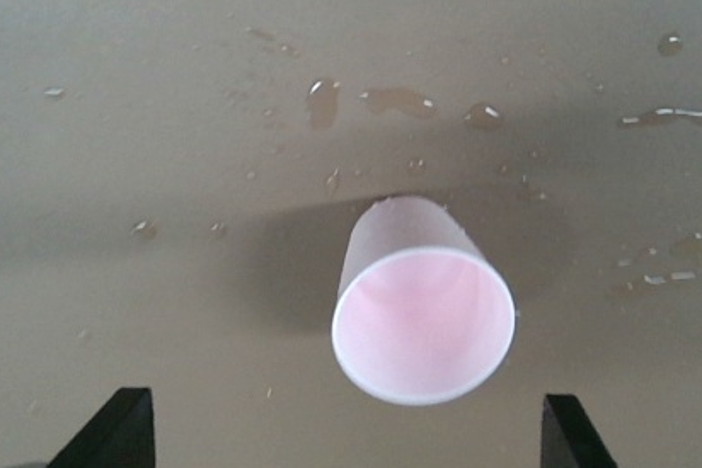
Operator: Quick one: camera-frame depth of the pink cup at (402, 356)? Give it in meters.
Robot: 0.311 m
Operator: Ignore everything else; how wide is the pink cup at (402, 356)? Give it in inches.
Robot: 3.0 in
